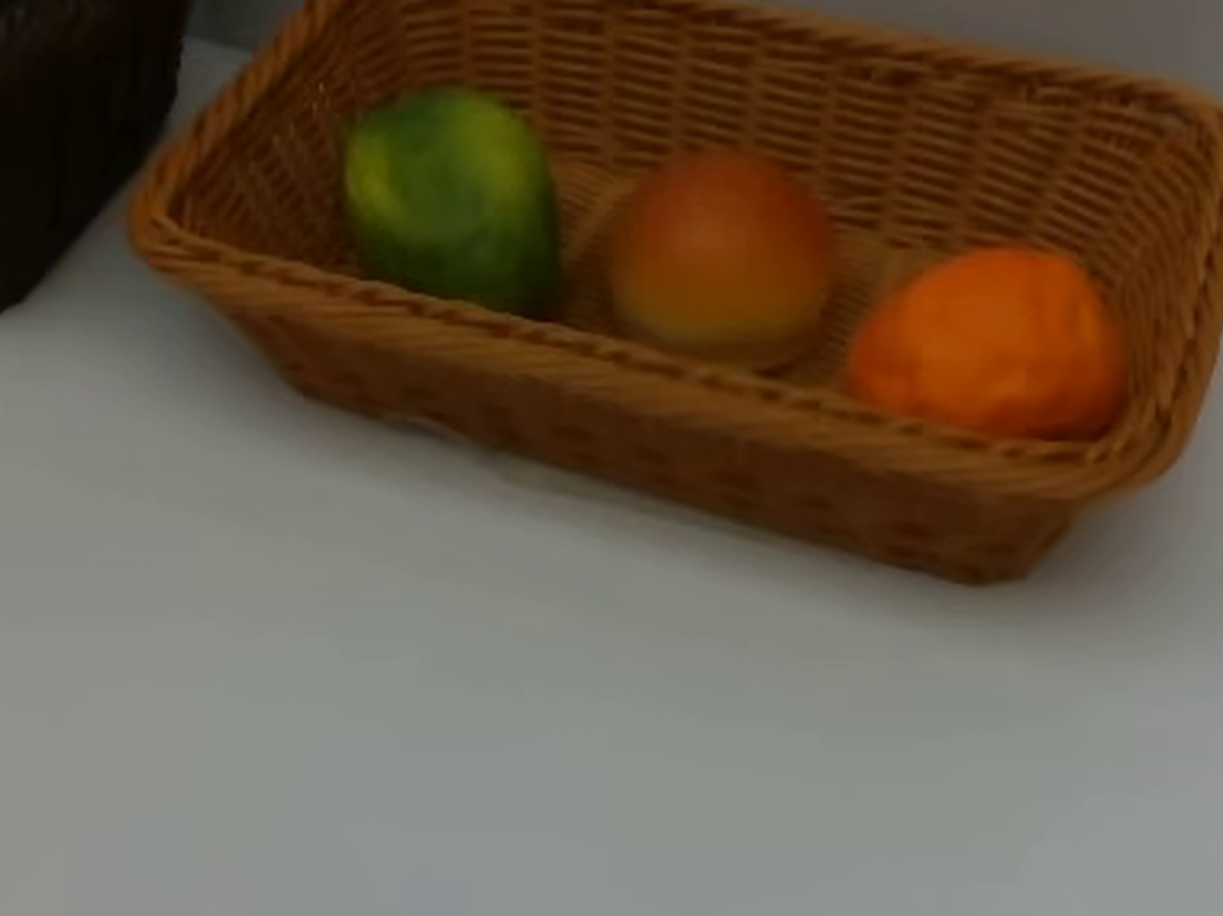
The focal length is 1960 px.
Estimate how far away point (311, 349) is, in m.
0.539
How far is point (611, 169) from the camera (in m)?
0.633
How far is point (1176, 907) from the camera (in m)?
0.467
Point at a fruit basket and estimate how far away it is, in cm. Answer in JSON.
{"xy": [940, 149], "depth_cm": 59.1}
